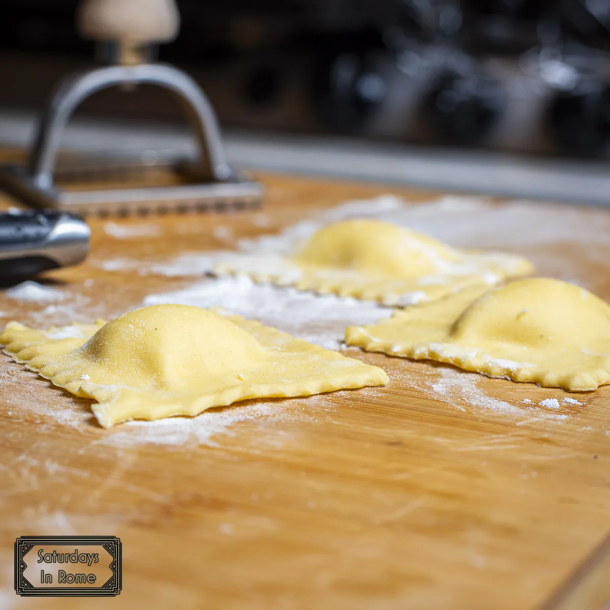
Operator: How long is the yellow pasta dough at 376,265, measured along its longest visible side in cm? Roughly is fine. Tell me briefly.
Robot: Roughly 8 centimeters.
Operator: Need depth of the yellow pasta dough at 376,265 from the camera. Measure in cm. Roughly is fine. Tell me briefly.
Robot: 33 centimeters, roughly.
